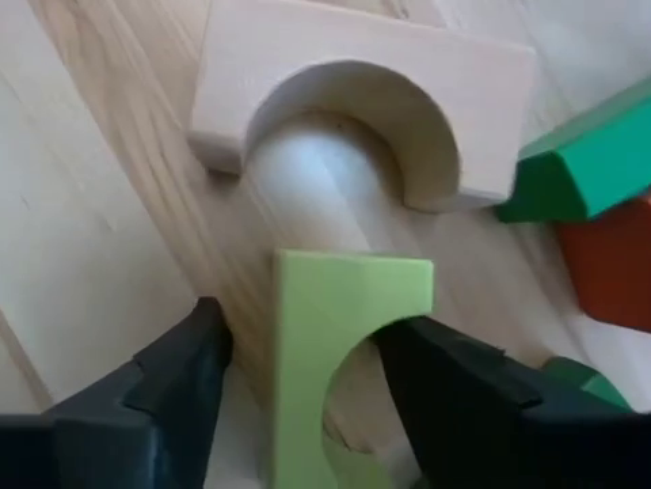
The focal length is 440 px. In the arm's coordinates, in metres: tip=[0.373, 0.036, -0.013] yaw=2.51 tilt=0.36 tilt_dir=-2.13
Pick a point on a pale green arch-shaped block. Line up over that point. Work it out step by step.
Pale green arch-shaped block: at (346, 292)
Going straight down, the gripper lands at: (308, 321)
Error right in the picture: about 0.005 m
Error up in the picture: about 0.011 m
Picture right, in the arm's axes = (cos(yaw), sin(yaw)) = (cos(2.51), sin(2.51)) = (-0.807, 0.590)
Picture up, in the arm's axes = (-sin(yaw), cos(yaw)) = (-0.590, -0.807)
Move = error right * picture right + error up * picture up = 0.005 * (-0.807, 0.590) + 0.011 * (-0.590, -0.807) = (-0.011, -0.006) m
New position = tip + move = (0.373, 0.036) + (-0.011, -0.006) = (0.362, 0.030) m
Distance to move = sqrt((-0.011)^2 + (-0.006)^2) = 0.013 m
Already lined up (within 0.02 m)? 0.013 < 0.02, so yes
